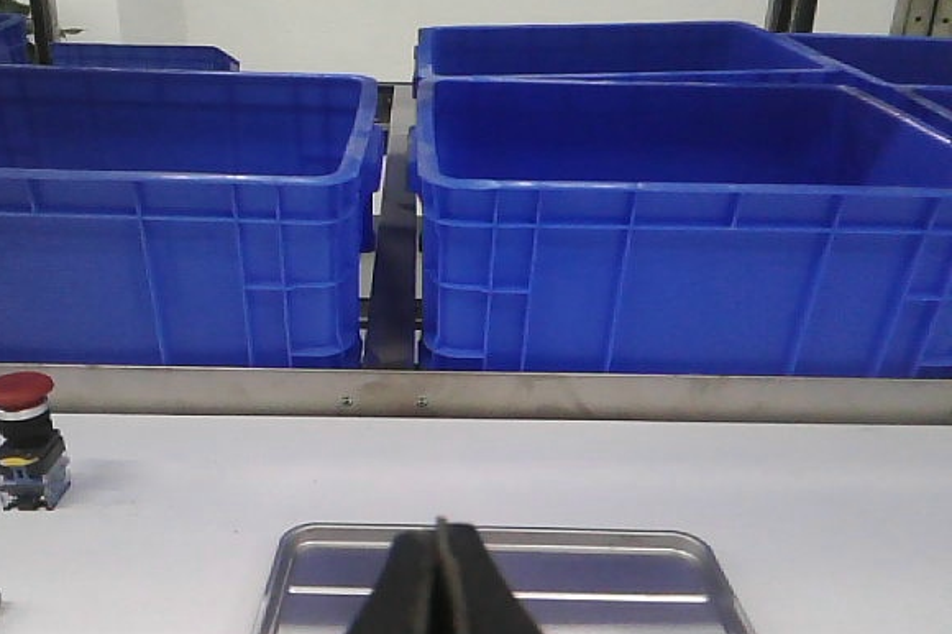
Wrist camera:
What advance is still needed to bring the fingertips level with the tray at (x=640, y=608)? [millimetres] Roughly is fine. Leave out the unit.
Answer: 243
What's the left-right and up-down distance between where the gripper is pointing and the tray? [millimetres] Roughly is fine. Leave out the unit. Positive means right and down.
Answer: +105, +185
